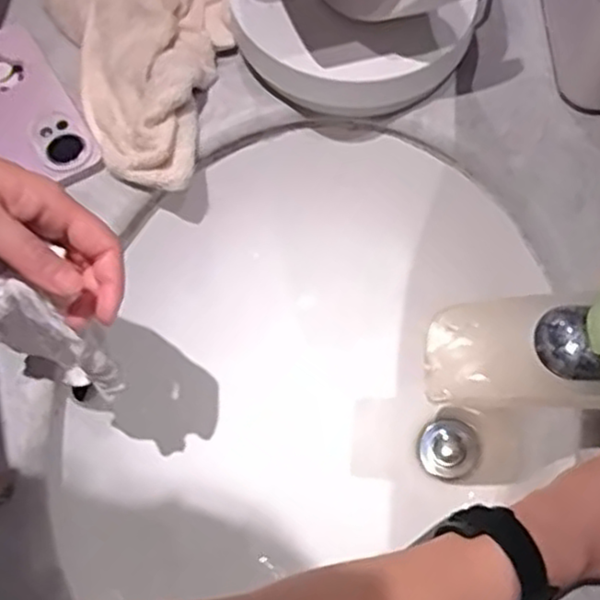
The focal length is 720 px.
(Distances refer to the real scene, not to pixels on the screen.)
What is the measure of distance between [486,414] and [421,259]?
0.155 meters

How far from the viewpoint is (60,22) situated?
2.098ft

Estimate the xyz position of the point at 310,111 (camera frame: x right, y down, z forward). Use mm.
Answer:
(10, -154, 603)

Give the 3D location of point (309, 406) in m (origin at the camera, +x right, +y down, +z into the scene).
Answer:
(0.009, 0.096, 0.645)

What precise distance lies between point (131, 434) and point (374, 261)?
0.264 metres

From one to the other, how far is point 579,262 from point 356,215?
22.0 cm

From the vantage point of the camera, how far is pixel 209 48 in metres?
0.612

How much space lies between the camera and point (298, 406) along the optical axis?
2.114 ft

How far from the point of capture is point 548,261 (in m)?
0.539

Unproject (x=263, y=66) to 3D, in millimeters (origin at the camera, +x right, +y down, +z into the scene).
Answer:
(-27, -182, 579)

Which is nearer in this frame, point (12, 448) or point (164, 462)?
point (12, 448)

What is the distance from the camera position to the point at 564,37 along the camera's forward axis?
60.6 cm

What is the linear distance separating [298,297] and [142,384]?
6.37 inches

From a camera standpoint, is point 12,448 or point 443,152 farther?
point 443,152

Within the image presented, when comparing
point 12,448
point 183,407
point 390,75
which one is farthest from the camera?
point 183,407

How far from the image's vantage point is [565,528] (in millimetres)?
375

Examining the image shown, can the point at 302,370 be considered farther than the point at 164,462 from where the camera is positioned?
Yes

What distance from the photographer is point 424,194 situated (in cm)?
66.0

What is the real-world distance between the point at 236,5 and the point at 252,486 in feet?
1.281

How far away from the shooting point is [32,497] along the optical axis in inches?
19.01

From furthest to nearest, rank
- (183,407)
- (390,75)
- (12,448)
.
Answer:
(183,407)
(390,75)
(12,448)

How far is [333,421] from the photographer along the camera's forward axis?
64.1 centimetres

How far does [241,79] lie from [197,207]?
112mm
